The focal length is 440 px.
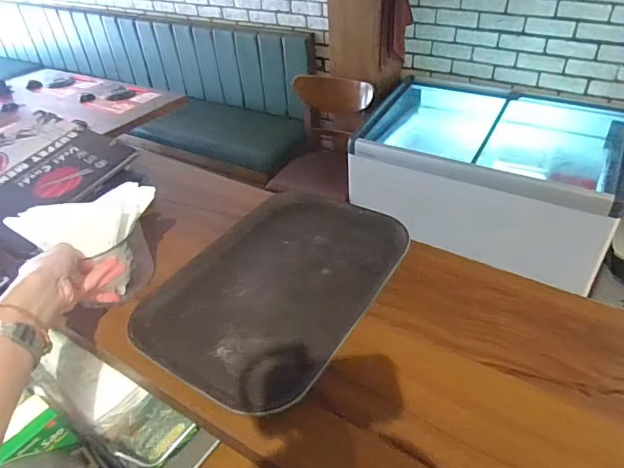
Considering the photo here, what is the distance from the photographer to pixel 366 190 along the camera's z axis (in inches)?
75.31

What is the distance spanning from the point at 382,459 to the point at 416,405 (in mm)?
62

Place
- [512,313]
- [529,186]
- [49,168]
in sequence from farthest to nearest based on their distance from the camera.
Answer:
[529,186], [49,168], [512,313]

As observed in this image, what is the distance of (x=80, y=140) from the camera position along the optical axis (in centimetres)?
79.7

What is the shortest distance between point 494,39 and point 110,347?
1.974 meters

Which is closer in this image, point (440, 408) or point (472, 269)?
point (440, 408)

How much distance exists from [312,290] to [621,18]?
1.782 m

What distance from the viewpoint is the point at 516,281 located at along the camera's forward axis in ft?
1.833

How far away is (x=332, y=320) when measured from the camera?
0.536 meters

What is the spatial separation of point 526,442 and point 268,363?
269 millimetres

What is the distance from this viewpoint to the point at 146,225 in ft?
2.402

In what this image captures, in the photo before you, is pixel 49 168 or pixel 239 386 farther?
pixel 49 168

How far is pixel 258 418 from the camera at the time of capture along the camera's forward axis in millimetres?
436

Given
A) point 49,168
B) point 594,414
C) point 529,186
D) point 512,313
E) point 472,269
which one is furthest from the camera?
point 529,186

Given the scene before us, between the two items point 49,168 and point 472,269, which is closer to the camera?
point 472,269

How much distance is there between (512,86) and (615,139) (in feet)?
1.568

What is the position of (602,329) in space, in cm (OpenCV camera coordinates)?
(33.1, 10.8, 48.5)

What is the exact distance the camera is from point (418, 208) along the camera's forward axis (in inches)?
73.08

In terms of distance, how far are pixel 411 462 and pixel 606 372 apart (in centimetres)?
22.9

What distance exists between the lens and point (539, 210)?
1.570m

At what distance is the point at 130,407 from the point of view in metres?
0.571

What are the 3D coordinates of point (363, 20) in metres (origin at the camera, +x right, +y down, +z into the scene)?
(0.232, -0.946, 1.914)

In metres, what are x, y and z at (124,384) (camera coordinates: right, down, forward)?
(-0.235, 0.189, 0.577)
